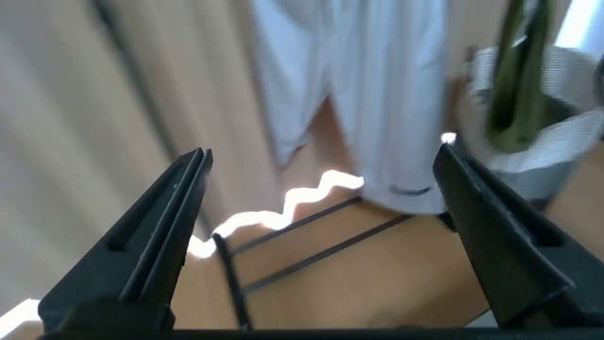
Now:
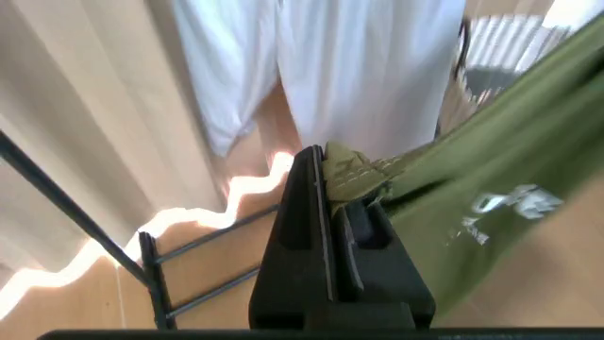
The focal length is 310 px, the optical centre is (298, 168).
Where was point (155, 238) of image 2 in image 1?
[225, 238]
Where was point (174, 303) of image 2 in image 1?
[243, 286]
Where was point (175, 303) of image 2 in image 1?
[244, 286]
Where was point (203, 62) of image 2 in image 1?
[274, 88]
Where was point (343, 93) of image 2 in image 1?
[376, 95]
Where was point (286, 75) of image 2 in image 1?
[335, 86]
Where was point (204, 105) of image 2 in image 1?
[272, 121]
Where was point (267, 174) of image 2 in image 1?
[317, 187]
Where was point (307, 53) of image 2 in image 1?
[349, 69]
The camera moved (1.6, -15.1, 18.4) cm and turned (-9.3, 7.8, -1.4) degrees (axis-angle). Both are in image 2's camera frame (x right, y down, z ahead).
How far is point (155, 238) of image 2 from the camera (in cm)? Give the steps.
Same point in image 1: (225, 238)
Lens distortion: small
Corrected for the turn = (225, 238) rotated by (9.3, -7.8, 1.4) degrees = (180, 186)
Disparity in y = 186 − 238 = -52 px
Pixels from centre = 186 − 168 = 18 px
Depth = (focal length × move down − pixels from centre × move ahead) ÷ disparity = (310 × (-15.1) − 18 × 18.4) ÷ (-52) = (-4681 − 331.2) ÷ (-52) = -5012.2 ÷ (-52) = 96.4 cm
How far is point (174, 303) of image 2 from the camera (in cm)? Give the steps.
Same point in image 1: (243, 286)
Lens distortion: small
Corrected for the turn = (243, 286) rotated by (9.3, -7.8, 1.4) degrees = (199, 232)
Disparity in y = 232 − 303 = -71 px
Pixels from centre = 232 − 168 = 64 px
Depth = (focal length × move down − pixels from centre × move ahead) ÷ disparity = (310 × (-15.1) − 64 × 18.4) ÷ (-71) = (-4681 − 1177.6) ÷ (-71) = -5858.6 ÷ (-71) = 82.5 cm
